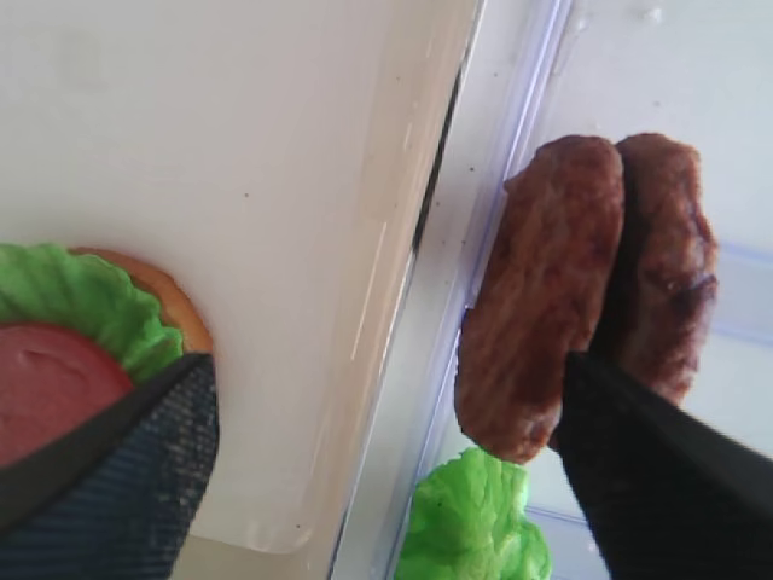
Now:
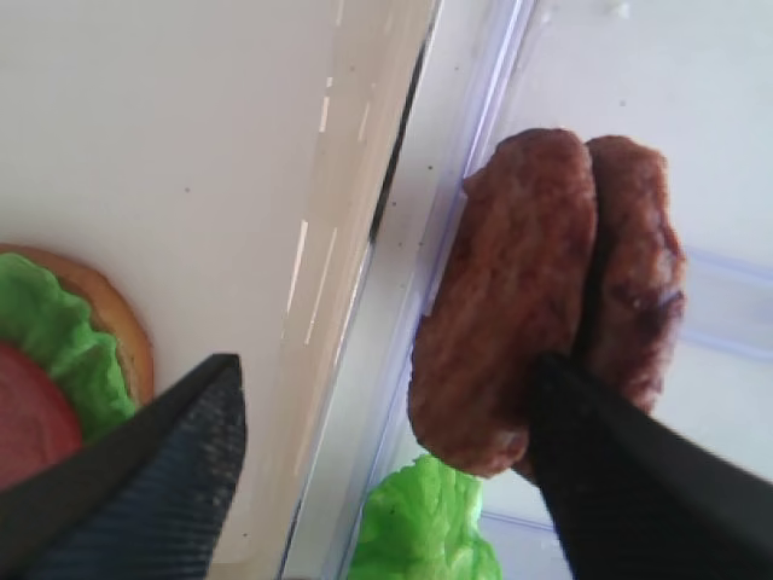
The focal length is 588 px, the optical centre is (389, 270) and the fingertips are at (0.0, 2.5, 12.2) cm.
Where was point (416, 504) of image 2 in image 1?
[462, 496]
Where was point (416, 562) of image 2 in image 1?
[464, 553]
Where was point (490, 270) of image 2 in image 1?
[525, 268]
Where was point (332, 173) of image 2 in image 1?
[379, 177]
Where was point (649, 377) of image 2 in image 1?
[684, 356]
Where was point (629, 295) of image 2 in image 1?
[663, 278]
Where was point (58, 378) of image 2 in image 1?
[129, 370]
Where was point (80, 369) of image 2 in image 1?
[149, 361]
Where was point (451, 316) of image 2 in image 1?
[493, 312]
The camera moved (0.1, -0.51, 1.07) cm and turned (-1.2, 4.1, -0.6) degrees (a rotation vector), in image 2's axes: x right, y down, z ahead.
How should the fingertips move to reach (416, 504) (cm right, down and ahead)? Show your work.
In image 1: (462, 496)
Lens distortion: small
With the camera's turn undone = (462, 496) rotated by (1.2, -4.1, 0.6) degrees = (417, 481)
Parallax in y = 481 - 504 = -23 px
Pixels from centre = 481 - 270 = 211 px
Depth = (focal length × move down - pixels from centre × move ahead) / parallax = (588 × (-0.51) - 211 × 1.07) / (-23) = (-299.88 - 225.77) / (-23) = -525.65 / (-23) = 22.9 cm
Right of the camera = (x - centre x) × depth / focal length = (416 - 389) × 22.9 / 588 = 1.1 cm
Down from the camera = (y - centre y) × depth / focal length = (504 - 270) × 22.9 / 588 = 9.1 cm
From the fingertips = (right, down, depth) - fingertips = (1.1, 9.1, 22.9) - (0.0, 2.5, 12.2) = (1.1, 6.6, 10.7) cm
Between the fingers? no
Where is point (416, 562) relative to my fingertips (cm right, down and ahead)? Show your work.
In image 1: (464, 553)
Lens distortion: small
With the camera's turn undone = (464, 553) rotated by (1.2, -4.1, 0.6) degrees = (418, 537)
Parallax in y = 537 - 562 = -25 px
Pixels from centre = 537 - 270 = 267 px
Depth = (focal length × move down - pixels from centre × move ahead) / parallax = (588 × (-0.51) - 267 × 1.07) / (-25) = (-299.88 - 285.69) / (-25) = -585.57 / (-25) = 23.4 cm
Right of the camera = (x - centre x) × depth / focal length = (416 - 389) × 23.4 / 588 = 1.1 cm
Down from the camera = (y - centre y) × depth / focal length = (562 - 270) × 23.4 / 588 = 11.6 cm
From the fingertips = (right, down, depth) - fingertips = (1.1, 11.6, 23.4) - (0.0, 2.5, 12.2) = (1.1, 9.1, 11.2) cm
Between the fingers? no
